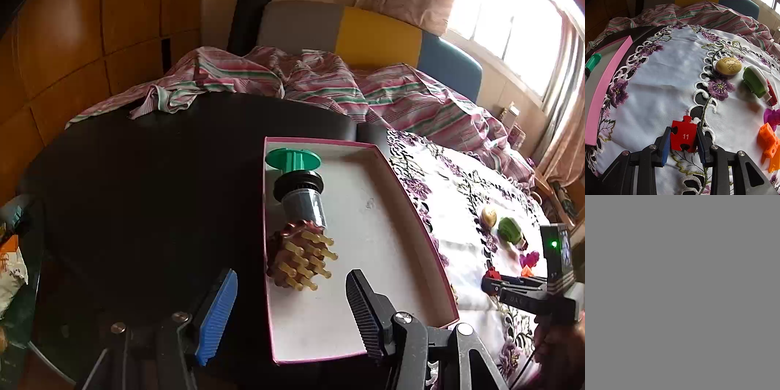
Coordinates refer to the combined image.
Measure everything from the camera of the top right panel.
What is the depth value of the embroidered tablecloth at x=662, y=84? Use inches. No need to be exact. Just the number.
6
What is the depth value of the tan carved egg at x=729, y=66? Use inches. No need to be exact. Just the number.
6
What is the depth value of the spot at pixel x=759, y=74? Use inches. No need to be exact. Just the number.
5
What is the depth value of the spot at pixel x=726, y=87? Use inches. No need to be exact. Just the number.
6
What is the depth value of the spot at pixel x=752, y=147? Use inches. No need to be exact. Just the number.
4
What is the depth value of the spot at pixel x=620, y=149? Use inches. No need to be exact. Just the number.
4
